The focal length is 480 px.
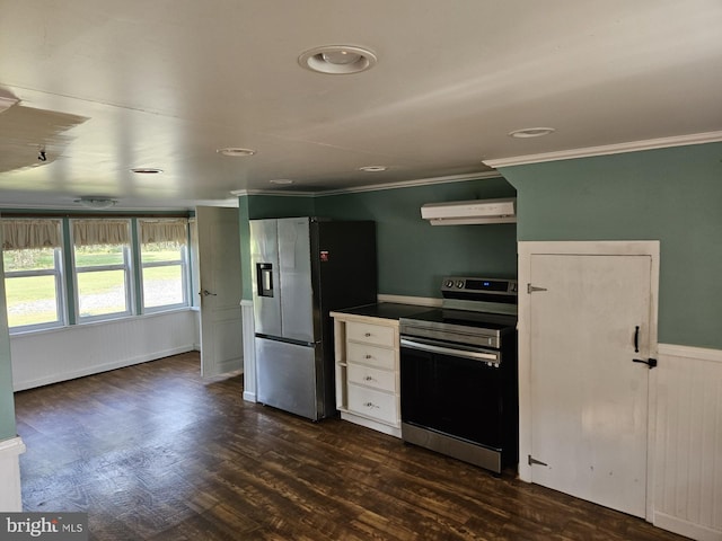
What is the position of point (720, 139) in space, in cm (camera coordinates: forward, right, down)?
(237, 179, -65)

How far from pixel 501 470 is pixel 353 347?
5.05 feet

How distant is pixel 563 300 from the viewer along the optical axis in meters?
2.94

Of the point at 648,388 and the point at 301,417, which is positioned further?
the point at 301,417

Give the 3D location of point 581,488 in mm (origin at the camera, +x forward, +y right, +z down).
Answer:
(2938, 1361, 1348)

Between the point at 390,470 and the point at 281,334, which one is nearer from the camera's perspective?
the point at 390,470

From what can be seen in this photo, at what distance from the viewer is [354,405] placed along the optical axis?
4.19 m

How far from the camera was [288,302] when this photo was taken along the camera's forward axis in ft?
14.4

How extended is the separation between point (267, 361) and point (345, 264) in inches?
49.1

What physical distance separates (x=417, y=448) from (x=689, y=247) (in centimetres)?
233

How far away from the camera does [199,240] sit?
205 inches

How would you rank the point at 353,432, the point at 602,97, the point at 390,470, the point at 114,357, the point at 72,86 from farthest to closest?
1. the point at 114,357
2. the point at 353,432
3. the point at 390,470
4. the point at 602,97
5. the point at 72,86

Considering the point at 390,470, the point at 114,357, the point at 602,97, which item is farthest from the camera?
the point at 114,357

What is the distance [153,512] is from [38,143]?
2.24 m

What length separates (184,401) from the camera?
500cm

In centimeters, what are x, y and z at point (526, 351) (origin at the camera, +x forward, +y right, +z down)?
(312, 108, 53)

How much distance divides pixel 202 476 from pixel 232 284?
8.71ft

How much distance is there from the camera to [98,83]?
1.36m

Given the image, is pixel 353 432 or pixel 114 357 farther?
pixel 114 357

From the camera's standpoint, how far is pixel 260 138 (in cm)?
219

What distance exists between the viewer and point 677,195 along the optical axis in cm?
253

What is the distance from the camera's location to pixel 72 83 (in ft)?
4.46

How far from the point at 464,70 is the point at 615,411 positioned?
233 cm
